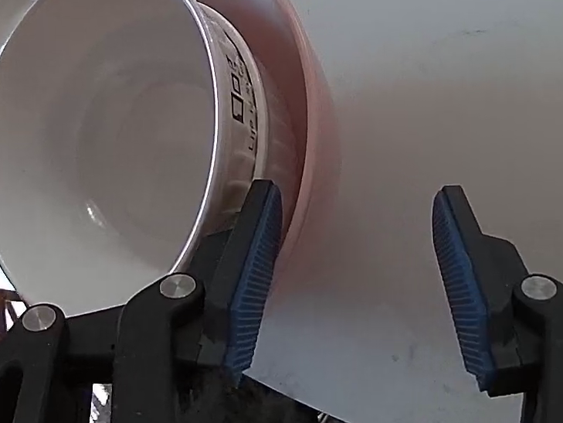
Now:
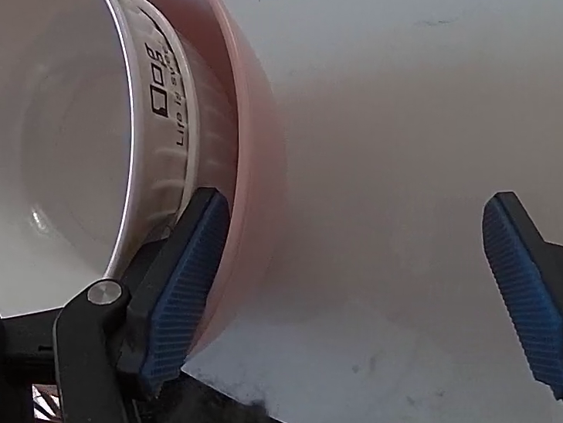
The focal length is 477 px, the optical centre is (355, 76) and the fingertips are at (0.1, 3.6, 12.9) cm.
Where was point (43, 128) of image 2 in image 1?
[106, 127]
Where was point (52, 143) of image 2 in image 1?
[113, 141]
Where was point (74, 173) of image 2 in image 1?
[131, 172]
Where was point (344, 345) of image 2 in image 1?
[384, 335]
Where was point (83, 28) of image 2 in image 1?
[154, 31]
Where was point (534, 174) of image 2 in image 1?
[554, 177]
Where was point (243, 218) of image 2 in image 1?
[305, 213]
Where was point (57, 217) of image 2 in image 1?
[111, 213]
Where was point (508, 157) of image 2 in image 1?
[532, 161]
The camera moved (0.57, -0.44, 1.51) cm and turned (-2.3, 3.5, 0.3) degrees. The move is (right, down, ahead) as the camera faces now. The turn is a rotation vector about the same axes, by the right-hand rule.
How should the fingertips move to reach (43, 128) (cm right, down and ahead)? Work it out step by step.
Same point in image 1: (106, 127)
Lens distortion: too large to triangulate
Estimated depth: about 14.5 cm
Right of the camera: about -11.3 cm
Down from the camera: about 1.9 cm
Offset = (right, down, depth) - fingertips = (-11.3, 1.9, 14.5) - (0.1, 3.6, 12.9) = (-11.4, -1.7, 1.6) cm
Between the fingers? no
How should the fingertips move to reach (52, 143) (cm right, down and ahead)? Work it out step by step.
Same point in image 1: (113, 141)
Lens distortion: too large to triangulate
Estimated depth: about 14.6 cm
Right of the camera: about -11.0 cm
Down from the camera: about 2.4 cm
Offset = (right, down, depth) - fingertips = (-11.0, 2.4, 14.6) - (0.1, 3.6, 12.9) = (-11.1, -1.2, 1.7) cm
Between the fingers? no
